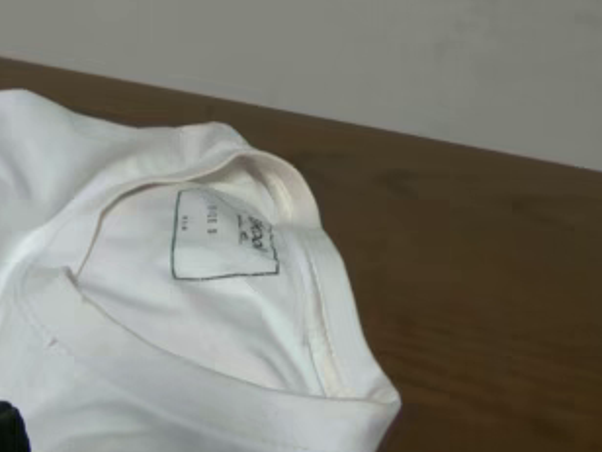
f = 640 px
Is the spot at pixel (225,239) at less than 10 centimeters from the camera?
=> no
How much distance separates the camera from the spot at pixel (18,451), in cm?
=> 9.6 centimeters
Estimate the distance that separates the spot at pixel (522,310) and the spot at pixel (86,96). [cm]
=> 40.9 centimeters
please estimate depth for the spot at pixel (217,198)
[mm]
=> 276 millimeters
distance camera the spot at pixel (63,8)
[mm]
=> 580 millimeters
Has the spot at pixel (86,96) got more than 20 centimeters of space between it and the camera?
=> yes
